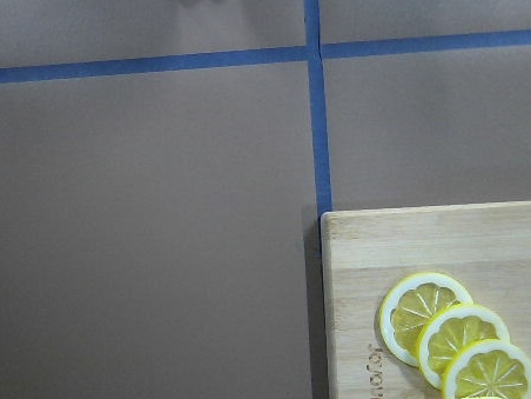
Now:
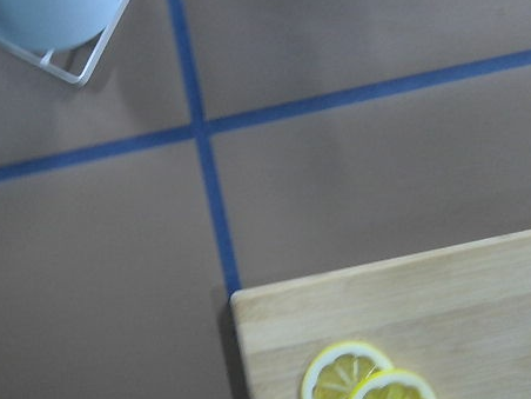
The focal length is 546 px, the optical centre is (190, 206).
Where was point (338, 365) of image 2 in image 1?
[420, 292]
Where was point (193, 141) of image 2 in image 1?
[305, 63]
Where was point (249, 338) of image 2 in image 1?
[336, 255]
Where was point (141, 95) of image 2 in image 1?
[262, 11]
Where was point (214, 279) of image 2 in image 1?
[307, 198]
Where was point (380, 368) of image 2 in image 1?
[460, 302]
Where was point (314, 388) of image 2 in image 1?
[393, 311]
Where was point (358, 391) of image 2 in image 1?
[438, 318]
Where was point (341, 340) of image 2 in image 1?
[425, 270]
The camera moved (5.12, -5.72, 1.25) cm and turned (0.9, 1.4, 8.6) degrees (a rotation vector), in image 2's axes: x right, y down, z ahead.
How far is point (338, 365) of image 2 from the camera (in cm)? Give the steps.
Match in image 1: (420, 292)
Lens distortion: small
Without the rotation = (420, 292) rotated by (-0.9, -1.4, -8.6) degrees = (416, 266)
Disparity in y = 266 - 365 = -99 px
Pixels from centre = 266 - 206 = 60 px
Depth = (focal length * move down - pixels from centre * move ahead) / disparity = (546 * (-5.72) - 60 * 1.25) / (-99) = (-3123.12 - 75) / (-99) = -3198.12 / (-99) = 32.3 cm
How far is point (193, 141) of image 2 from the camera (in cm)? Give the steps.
Match in image 1: (305, 63)
Lens distortion: small
Without the rotation = (305, 63) rotated by (-0.9, -1.4, -8.6) degrees = (269, 58)
Disparity in y = 58 - 141 = -83 px
Pixels from centre = 58 - 206 = -148 px
Depth = (focal length * move down - pixels from centre * move ahead) / disparity = (546 * (-5.72) - (-148) * 1.25) / (-83) = (-3123.12 - (-185)) / (-83) = -2938.12 / (-83) = 35.4 cm
